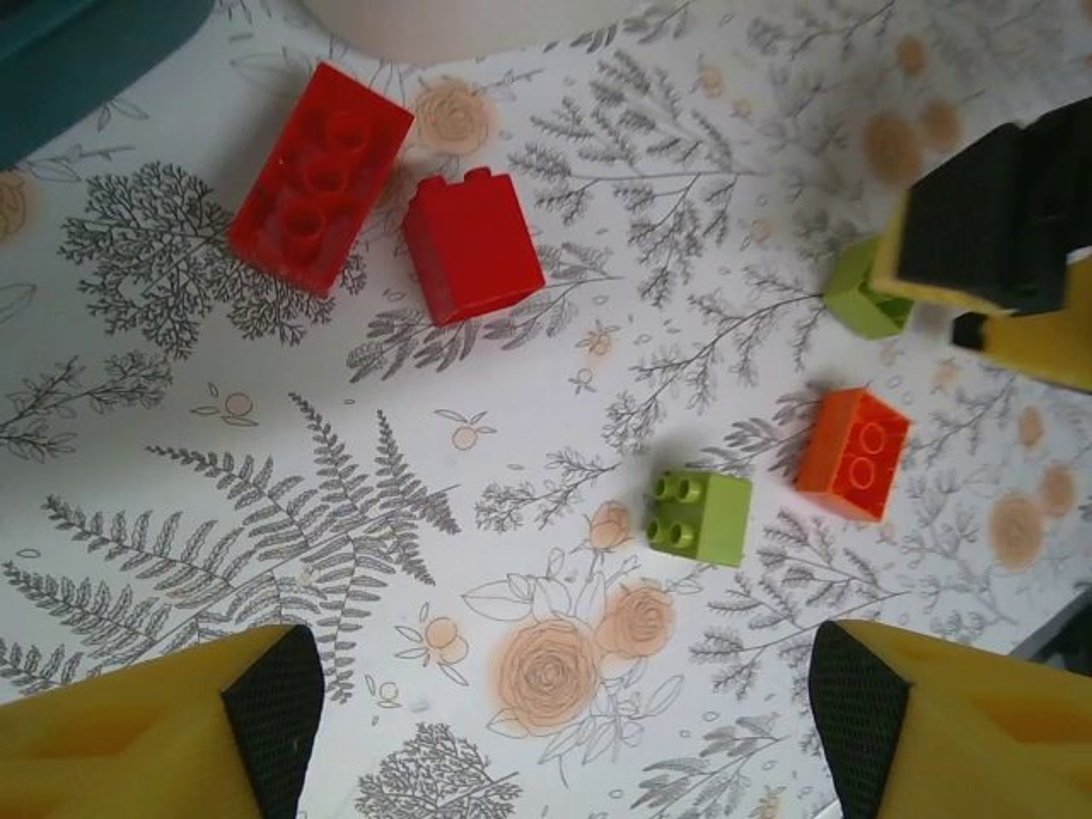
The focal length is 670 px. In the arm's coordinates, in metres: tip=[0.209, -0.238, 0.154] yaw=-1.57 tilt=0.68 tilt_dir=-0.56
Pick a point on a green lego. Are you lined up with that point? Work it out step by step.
Green lego: at (700, 516)
Spot straight below the gripper: (396, 559)
Error right in the image ≈ 0.099 m
Error up in the image ≈ 0.013 m
Image right, in the arm's axes = (cos(yaw), sin(yaw)) = (cos(-1.57), sin(-1.57)) = (0.001, -1.000)
Image up, in the arm's axes = (-sin(yaw), cos(yaw)) = (1.000, 0.001)
Move = error right · image right + error up · image up = 0.099 · (0.001, -1.000) + 0.013 · (1.000, 0.001) = (0.013, -0.099) m
Goal = tip + move = (0.209, -0.238) + (0.013, -0.099) = (0.222, -0.337) m
Length of the move = √(0.013² + (-0.099)²) = 0.100 m
Lined up (within 0.02 m)? 0.100 ≥ 0.02, so no
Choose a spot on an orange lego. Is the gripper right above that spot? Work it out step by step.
Orange lego: at (853, 451)
Spot straight below the gripper: (396, 559)
Error right in the image ≈ 0.182 m
Error up in the image ≈ 0.037 m
Image right, in the arm's axes = (cos(yaw), sin(yaw)) = (cos(-1.57), sin(-1.57)) = (0.001, -1.000)
Image up, in the arm's axes = (-sin(yaw), cos(yaw)) = (1.000, 0.001)
Move = error right · image right + error up · image up = 0.182 · (0.001, -1.000) + 0.037 · (1.000, 0.001) = (0.037, -0.182) m
Goal = tip + move = (0.209, -0.238) + (0.037, -0.182) = (0.246, -0.420) m
Length of the move = √(0.037² + (-0.182)²) = 0.186 m
Lined up (within 0.02 m)? 0.186 ≥ 0.02, so no
